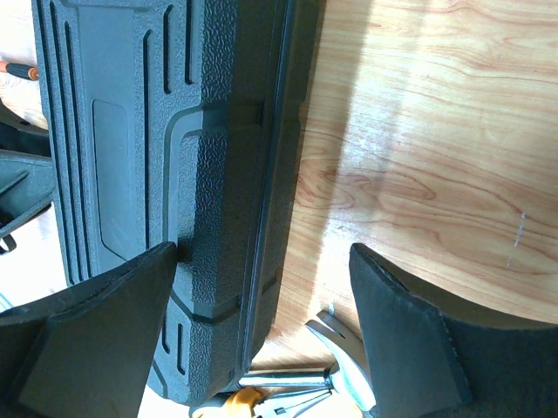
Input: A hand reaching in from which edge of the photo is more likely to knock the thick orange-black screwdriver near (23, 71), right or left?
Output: left
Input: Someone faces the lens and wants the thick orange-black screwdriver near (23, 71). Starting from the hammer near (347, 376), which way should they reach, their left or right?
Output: right
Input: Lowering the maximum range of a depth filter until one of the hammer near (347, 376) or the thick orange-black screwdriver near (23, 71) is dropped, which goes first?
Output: the thick orange-black screwdriver
